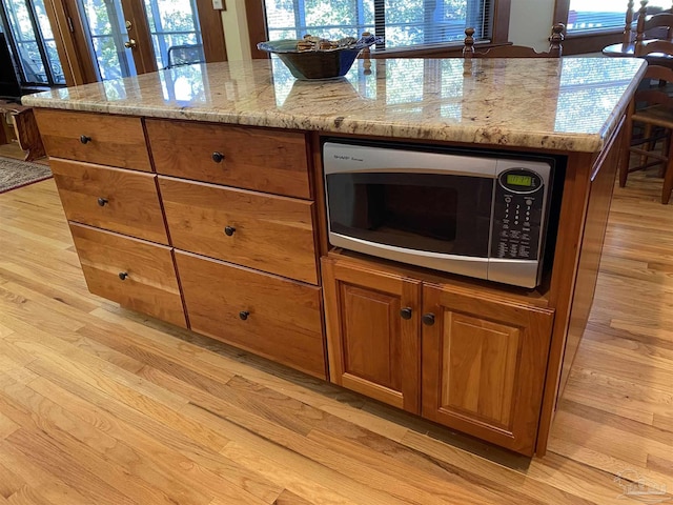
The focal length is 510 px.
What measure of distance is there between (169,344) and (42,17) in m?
4.44

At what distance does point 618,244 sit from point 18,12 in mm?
5707

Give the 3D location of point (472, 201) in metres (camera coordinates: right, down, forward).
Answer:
(0.29, -0.11, 1.09)

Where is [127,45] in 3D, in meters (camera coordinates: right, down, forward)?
(-1.60, -1.58, 3.92)

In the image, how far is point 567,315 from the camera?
1101 millimetres

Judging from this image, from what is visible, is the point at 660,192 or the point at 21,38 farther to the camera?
the point at 21,38

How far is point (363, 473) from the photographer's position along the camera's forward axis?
1.39 meters

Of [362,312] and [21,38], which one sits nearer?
[362,312]

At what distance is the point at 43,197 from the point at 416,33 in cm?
294

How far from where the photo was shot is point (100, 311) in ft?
7.36

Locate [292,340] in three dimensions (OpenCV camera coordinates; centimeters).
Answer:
(-14, 27, 160)

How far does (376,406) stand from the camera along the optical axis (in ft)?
5.27

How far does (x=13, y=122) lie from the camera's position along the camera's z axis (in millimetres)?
4887

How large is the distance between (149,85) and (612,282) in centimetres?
200

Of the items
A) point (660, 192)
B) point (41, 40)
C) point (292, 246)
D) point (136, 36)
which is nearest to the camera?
point (292, 246)

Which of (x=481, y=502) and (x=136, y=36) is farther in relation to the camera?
(x=136, y=36)

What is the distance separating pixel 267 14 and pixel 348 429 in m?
2.79

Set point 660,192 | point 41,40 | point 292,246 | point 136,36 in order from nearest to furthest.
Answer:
point 292,246 < point 660,192 < point 136,36 < point 41,40

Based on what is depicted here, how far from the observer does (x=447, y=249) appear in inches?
46.2

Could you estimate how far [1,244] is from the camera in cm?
297

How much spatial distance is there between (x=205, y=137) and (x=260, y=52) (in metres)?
2.17

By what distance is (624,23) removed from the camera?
4148 millimetres

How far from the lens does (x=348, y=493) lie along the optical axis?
4.38 feet
